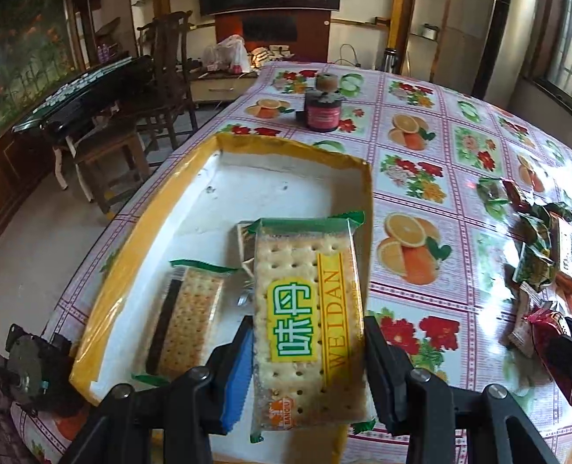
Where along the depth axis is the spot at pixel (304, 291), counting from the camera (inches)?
Approx. 4.3 in.
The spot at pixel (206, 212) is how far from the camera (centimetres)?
Approx. 27.3 cm.
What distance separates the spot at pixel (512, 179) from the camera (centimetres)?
Approx. 32.3 cm.
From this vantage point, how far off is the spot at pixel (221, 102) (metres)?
Approx. 2.098 m.
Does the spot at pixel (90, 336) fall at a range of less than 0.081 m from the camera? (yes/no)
No.
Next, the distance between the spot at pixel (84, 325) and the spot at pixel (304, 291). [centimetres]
Approx. 21.4 cm.
